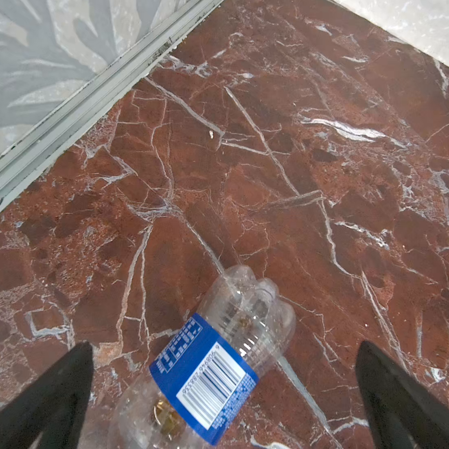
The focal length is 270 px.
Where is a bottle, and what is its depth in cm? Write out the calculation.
Location: (226, 348)
Endpoints: (167, 346), (241, 405)
Span in the image = sqrt((241 - 167)**2 + (405 - 346)**2) = 95 px
Actual span ~ 5.3 cm
Distance from the camera = focal length * actual span / span in the image = 270 * 5.3 / 95 = 15.1 cm
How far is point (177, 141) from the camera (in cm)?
27.5
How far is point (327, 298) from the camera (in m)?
0.237
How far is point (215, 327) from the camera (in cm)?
16.9
